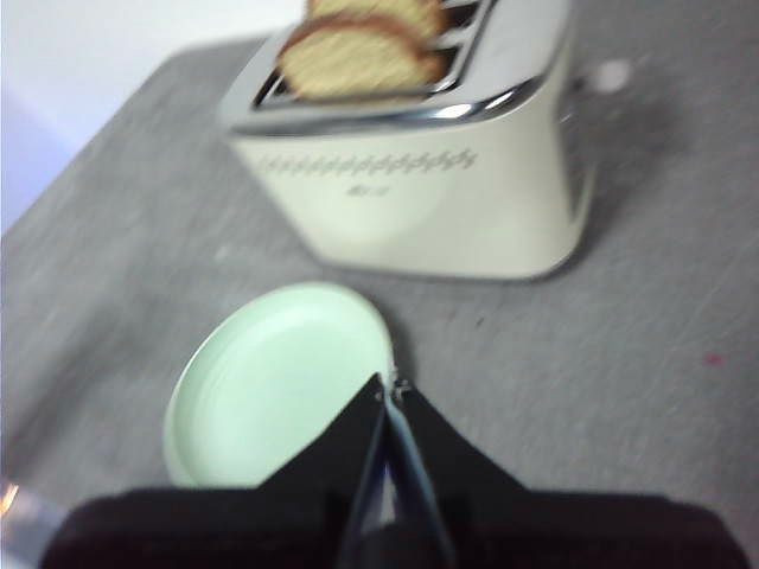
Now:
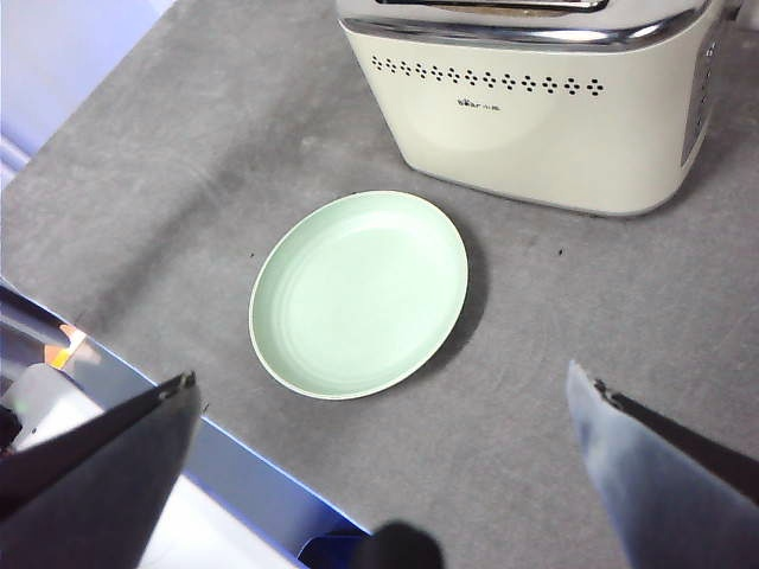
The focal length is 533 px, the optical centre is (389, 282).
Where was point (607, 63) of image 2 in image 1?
[472, 135]
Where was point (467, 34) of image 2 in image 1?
[342, 127]
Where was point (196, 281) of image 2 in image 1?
[112, 412]
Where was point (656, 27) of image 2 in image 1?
[507, 97]
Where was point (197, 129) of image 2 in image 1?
[112, 255]
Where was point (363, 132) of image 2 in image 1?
[277, 234]
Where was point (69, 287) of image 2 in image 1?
out of view
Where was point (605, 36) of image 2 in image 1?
[463, 111]
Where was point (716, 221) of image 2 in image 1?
[619, 270]
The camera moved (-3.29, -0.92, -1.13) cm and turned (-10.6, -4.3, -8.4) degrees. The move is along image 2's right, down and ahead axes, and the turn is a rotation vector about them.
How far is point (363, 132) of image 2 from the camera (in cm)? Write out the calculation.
In image 1: (277, 234)
Lens distortion: small
Corrected for the turn = (277, 234) rotated by (10.6, 4.3, 8.4) degrees = (331, 120)
Disparity in x = 331 - 363 = -32 px
Pixels from centre = 331 - 389 = -58 px
Depth = (focal length · move right - pixels from centre · move ahead) / disparity = (533 · (-3.29) - (-58) · (-1.13)) / (-32) = (-1753.57 - 65.54) / (-32) = -1819.11 / (-32) = 56.8 cm
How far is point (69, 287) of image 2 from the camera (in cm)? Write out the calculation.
In image 1: out of view, so can't triangulate
Depth ≈ 61.5 cm
